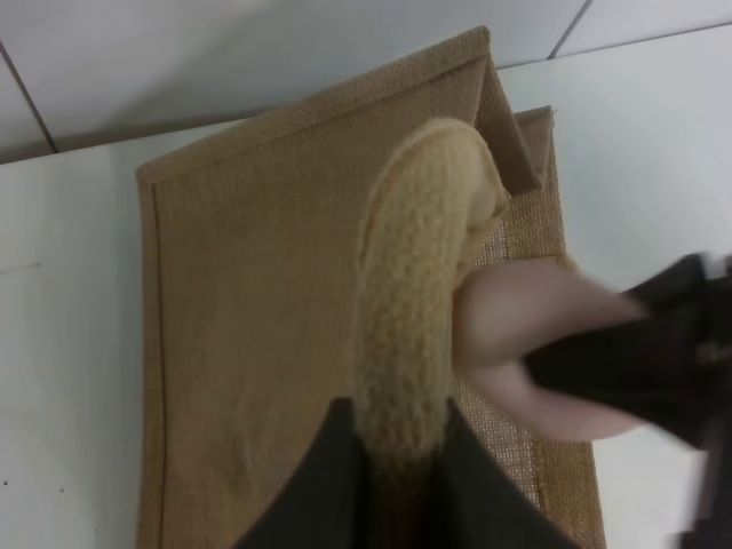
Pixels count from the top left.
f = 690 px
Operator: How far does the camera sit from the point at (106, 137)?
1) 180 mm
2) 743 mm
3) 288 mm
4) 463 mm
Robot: 4)
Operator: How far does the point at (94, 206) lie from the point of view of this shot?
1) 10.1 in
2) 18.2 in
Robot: 2)
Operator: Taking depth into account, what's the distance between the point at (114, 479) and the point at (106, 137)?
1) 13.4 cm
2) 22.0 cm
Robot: 2)
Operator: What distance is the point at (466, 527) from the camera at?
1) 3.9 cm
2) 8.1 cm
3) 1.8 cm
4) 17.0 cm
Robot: 2)
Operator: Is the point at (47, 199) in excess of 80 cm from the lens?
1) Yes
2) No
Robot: 2)
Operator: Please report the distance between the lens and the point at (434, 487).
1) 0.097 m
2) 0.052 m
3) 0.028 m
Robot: 1)
